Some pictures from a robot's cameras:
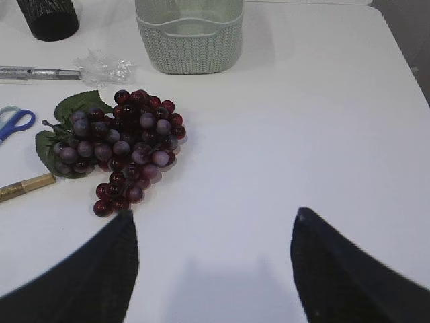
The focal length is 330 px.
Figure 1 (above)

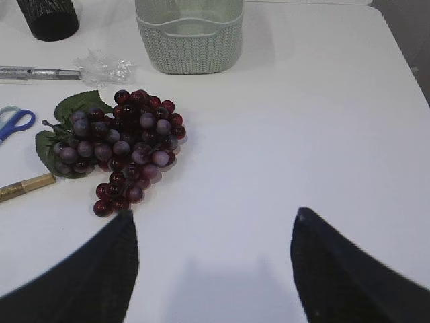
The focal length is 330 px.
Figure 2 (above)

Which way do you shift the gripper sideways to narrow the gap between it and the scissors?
Left
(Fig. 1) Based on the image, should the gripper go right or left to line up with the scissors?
Left
